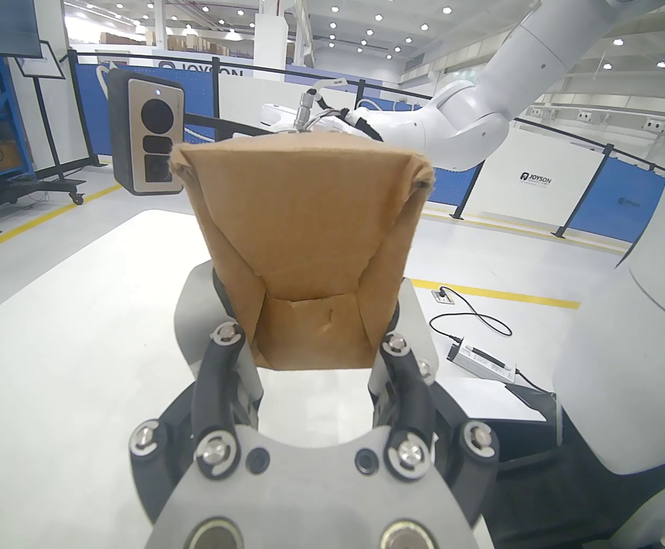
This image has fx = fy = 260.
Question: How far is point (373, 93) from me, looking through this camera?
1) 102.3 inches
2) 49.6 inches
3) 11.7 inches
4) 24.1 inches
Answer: 1)

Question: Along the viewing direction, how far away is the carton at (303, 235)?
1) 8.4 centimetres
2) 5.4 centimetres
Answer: 1)

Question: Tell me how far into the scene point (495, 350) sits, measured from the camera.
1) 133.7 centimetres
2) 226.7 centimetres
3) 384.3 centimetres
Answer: 1)

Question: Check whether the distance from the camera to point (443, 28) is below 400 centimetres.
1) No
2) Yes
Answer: 1)

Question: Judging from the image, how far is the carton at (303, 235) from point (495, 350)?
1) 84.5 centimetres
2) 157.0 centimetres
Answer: 2)

